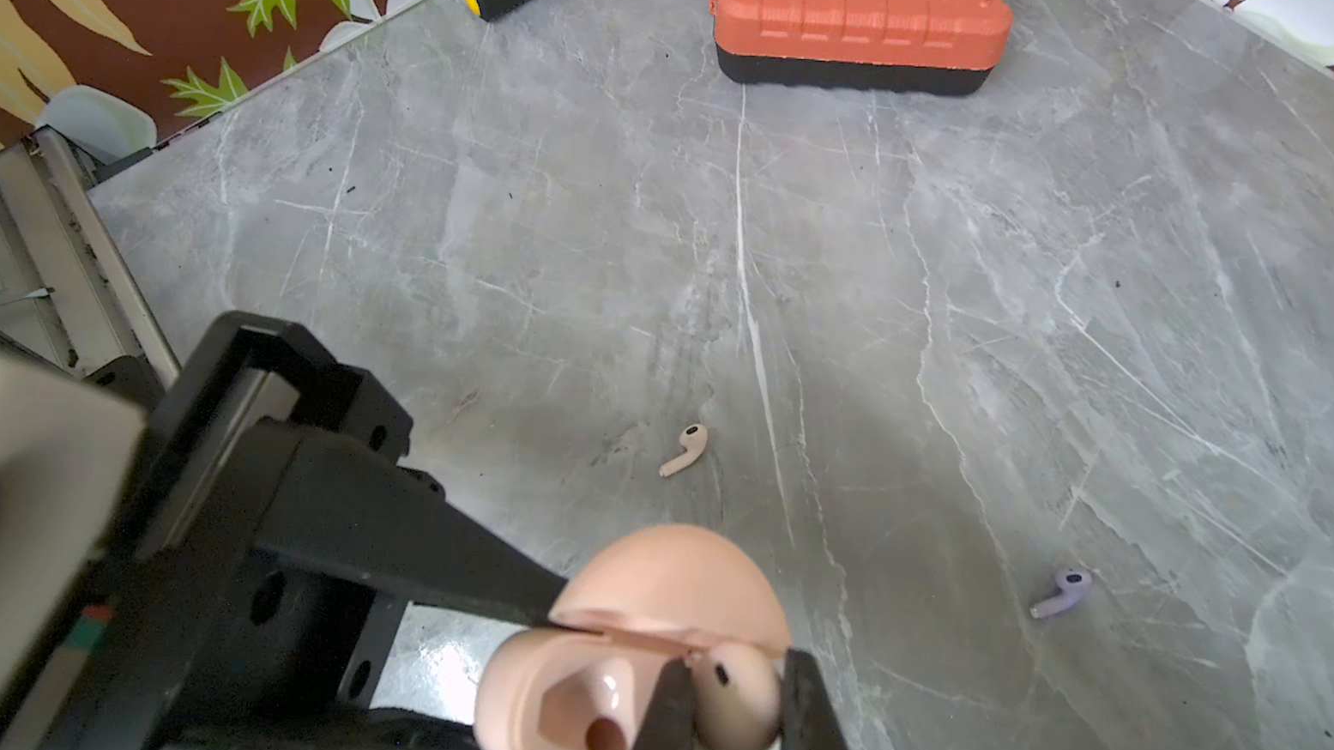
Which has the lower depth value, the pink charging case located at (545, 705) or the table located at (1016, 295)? pink charging case
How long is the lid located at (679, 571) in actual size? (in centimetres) 3.5
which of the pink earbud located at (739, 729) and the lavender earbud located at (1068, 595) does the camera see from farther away lavender earbud
